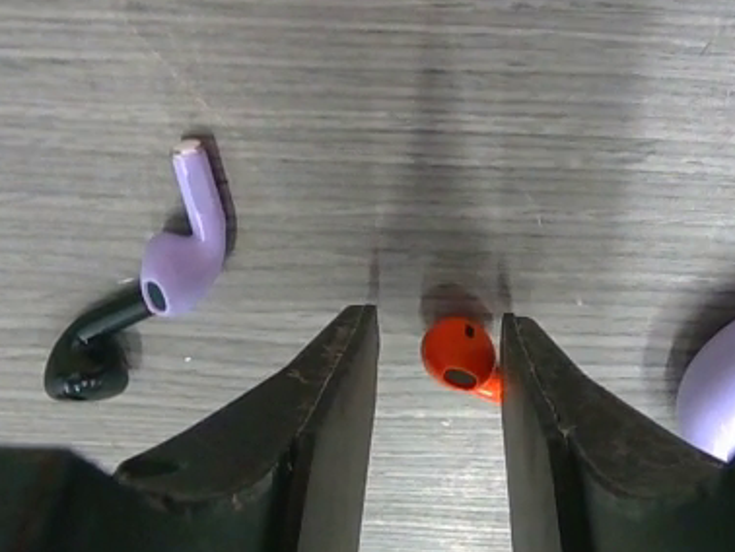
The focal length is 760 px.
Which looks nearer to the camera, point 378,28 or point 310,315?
point 378,28

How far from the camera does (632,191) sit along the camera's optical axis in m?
0.137

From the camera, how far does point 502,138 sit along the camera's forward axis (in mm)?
135

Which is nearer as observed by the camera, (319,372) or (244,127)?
(319,372)

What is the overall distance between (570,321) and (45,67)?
0.359 ft

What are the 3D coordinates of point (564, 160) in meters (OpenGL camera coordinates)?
(0.036, 0.021, -0.136)

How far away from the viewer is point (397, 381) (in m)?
0.167

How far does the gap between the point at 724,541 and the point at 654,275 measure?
11.5cm

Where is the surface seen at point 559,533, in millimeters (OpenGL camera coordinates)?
(18, -24, -70)

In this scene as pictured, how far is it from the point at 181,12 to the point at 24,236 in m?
0.058

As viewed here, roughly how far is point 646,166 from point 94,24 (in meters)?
0.100

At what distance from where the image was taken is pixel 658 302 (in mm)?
149

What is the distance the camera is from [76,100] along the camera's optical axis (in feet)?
0.462

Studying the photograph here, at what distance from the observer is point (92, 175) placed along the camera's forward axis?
0.149m

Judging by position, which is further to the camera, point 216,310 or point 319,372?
point 216,310

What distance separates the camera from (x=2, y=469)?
0.121ft

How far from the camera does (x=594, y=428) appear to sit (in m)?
0.086

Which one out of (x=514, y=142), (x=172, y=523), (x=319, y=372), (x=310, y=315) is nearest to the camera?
(x=172, y=523)

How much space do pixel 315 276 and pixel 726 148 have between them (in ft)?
0.268

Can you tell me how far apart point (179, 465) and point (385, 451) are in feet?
0.349

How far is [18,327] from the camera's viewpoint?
0.558ft

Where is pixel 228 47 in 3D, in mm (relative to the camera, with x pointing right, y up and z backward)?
(-24, 39, -132)

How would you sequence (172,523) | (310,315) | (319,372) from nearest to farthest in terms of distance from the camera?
(172,523)
(319,372)
(310,315)
